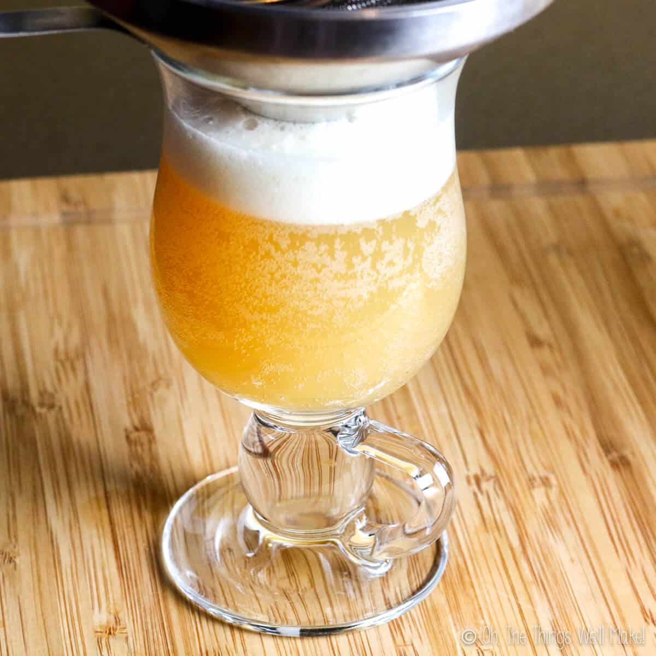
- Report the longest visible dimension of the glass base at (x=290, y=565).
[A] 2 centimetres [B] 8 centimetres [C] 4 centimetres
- B
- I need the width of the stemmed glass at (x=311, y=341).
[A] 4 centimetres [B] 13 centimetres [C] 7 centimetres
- C
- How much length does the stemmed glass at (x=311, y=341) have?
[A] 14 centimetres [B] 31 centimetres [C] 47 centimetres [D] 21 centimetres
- A
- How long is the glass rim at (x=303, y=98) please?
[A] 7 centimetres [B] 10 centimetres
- A
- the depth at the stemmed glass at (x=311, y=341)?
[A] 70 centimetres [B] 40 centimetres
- B
